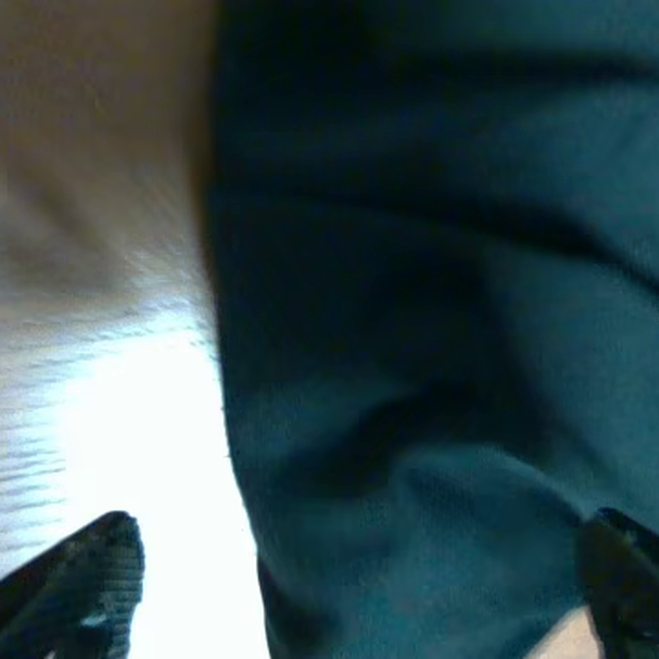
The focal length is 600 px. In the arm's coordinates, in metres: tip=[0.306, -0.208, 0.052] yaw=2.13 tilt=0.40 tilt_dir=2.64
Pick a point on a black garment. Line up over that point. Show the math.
Black garment: at (581, 226)
Going straight down, the gripper lands at: (286, 419)
Error right in the image ≈ 0.076 m
Error up in the image ≈ 0.044 m
Image right, in the arm's axes = (cos(yaw), sin(yaw)) = (cos(2.13), sin(2.13)) = (-0.531, 0.848)
Image up, in the arm's axes = (-sin(yaw), cos(yaw)) = (-0.848, -0.531)
Move = error right · image right + error up · image up = 0.076 · (-0.531, 0.848) + 0.044 · (-0.848, -0.531) = (-0.078, 0.041) m
Goal = tip + move = (0.306, -0.208) + (-0.078, 0.041) = (0.228, -0.167) m
Distance to move = √((-0.078)² + 0.041²) = 0.088 m
Lined up already (within 0.02 m)? 0.088 ≥ 0.02, so no
